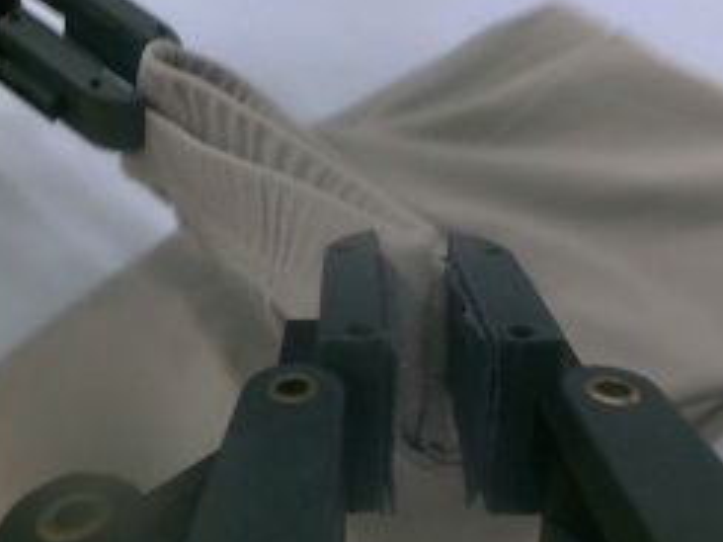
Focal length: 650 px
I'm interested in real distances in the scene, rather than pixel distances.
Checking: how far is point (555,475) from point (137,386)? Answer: Roughly 0.160 metres
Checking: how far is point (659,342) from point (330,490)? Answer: Roughly 0.136 metres
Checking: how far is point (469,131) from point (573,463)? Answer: Roughly 0.177 metres
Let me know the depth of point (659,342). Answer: Roughly 0.165 metres
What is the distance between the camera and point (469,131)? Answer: Roughly 0.225 metres
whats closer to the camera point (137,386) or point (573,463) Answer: Point (573,463)
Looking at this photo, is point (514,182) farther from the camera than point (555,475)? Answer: Yes
